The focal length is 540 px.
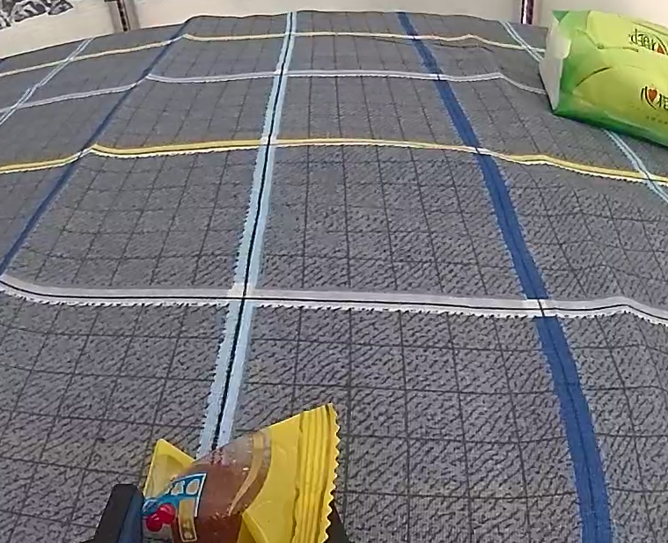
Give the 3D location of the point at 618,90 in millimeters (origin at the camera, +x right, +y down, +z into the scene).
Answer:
(175, -113, 282)

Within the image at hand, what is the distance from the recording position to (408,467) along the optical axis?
136 mm

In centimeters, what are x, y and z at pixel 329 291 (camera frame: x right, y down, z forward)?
(-0.1, 0.7, 18.7)

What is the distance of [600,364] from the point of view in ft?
0.538

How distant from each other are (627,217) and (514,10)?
0.470m

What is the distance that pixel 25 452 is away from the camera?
0.438ft

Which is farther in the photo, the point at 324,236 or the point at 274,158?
the point at 274,158

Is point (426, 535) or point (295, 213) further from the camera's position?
point (295, 213)

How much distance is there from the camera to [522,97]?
0.330 m

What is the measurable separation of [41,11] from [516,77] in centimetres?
57.6

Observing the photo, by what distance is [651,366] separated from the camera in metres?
0.164

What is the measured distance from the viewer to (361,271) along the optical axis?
0.638ft

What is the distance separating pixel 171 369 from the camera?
0.524ft

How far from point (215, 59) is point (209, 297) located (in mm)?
269

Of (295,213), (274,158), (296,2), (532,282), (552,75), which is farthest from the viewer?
(296,2)

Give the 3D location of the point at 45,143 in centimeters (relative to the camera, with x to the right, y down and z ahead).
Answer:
(-17.1, -8.5, 29.3)

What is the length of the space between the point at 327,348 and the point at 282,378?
0.060ft

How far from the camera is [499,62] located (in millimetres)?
381

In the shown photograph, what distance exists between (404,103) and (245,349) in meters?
0.204

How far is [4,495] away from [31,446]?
0.018 meters

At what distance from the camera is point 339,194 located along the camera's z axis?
0.233 m

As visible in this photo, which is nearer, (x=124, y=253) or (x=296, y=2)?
(x=124, y=253)

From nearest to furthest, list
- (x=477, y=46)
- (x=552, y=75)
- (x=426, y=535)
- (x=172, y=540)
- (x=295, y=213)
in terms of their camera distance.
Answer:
(x=172, y=540) → (x=426, y=535) → (x=295, y=213) → (x=552, y=75) → (x=477, y=46)
